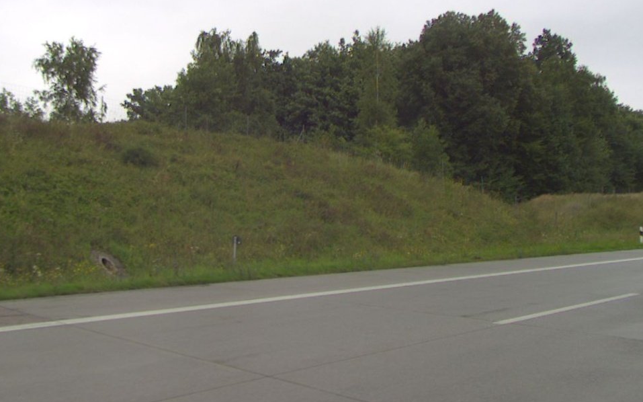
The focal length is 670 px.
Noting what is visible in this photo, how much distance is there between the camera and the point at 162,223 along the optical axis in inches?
793

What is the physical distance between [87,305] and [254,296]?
9.97ft

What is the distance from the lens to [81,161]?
74.1 ft

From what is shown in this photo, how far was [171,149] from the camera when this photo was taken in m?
27.4

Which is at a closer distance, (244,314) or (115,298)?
(244,314)

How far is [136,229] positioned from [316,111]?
53.6 metres

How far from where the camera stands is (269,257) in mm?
21079

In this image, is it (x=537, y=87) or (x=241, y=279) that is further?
(x=537, y=87)

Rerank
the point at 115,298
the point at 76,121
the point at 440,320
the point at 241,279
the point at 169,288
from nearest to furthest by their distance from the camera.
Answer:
the point at 440,320
the point at 115,298
the point at 169,288
the point at 241,279
the point at 76,121

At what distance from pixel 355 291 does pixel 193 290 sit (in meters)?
3.12

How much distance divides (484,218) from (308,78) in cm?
4403

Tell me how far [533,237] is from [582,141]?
138 feet

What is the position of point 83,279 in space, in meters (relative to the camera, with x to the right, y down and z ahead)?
(-4.72, 1.51, 12.74)

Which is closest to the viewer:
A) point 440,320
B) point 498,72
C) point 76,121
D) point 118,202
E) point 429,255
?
point 440,320

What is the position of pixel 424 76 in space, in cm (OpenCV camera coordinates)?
(953, -1139, 6652)

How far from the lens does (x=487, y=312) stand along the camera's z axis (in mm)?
10763

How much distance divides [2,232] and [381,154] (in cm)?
2749

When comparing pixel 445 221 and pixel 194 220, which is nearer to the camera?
pixel 194 220

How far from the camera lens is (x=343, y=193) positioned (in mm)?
31103

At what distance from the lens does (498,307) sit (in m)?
11.3

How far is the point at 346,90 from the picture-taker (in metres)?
71.7

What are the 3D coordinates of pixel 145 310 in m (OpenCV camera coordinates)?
(-2.66, 1.60, 9.84)

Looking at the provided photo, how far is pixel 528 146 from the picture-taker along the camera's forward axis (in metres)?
71.1
